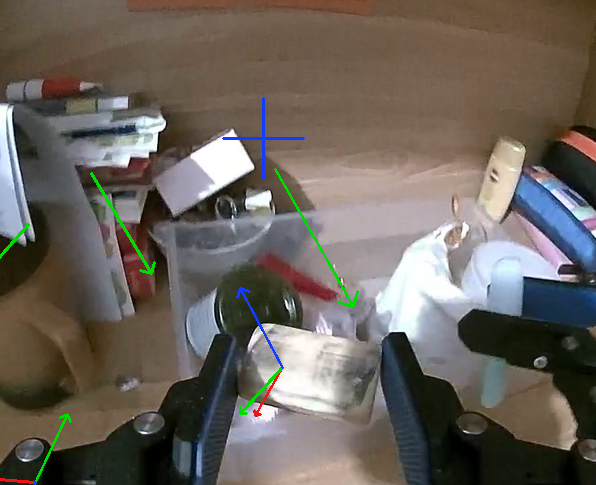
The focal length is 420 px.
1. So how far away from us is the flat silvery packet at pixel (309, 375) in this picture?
about 113 millimetres
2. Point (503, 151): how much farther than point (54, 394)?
about 174 millimetres
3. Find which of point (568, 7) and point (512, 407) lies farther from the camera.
point (568, 7)
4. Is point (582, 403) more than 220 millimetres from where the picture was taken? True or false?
false
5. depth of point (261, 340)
about 123 millimetres
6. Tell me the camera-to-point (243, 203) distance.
about 334 millimetres
